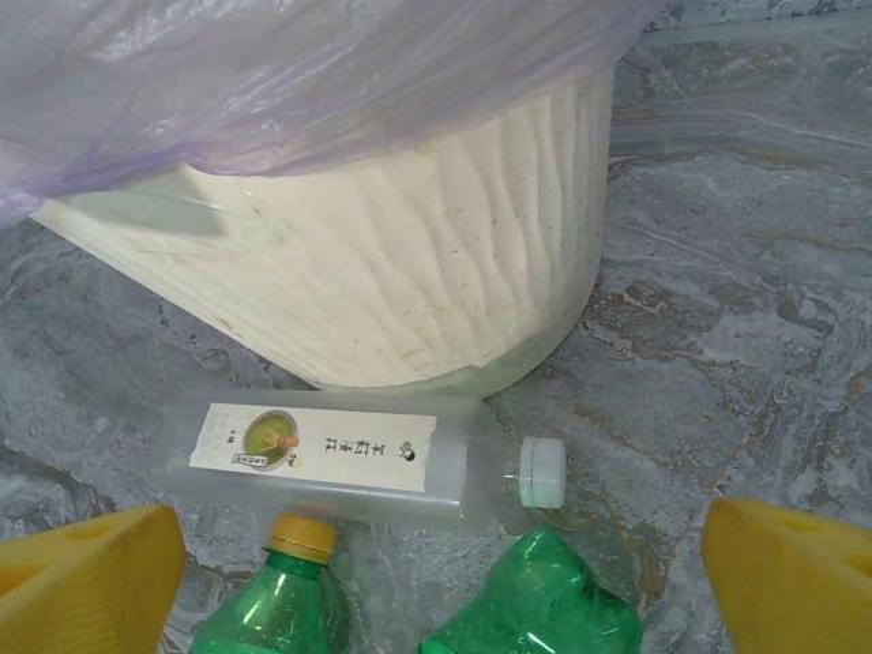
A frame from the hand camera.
The lateral correction needed for the white cap is to the right.
Right now, the green bottle near (540, 602) is 124 mm from the gripper tips.
The remaining forward travel before the fingers are even with the white cap is 113 mm.
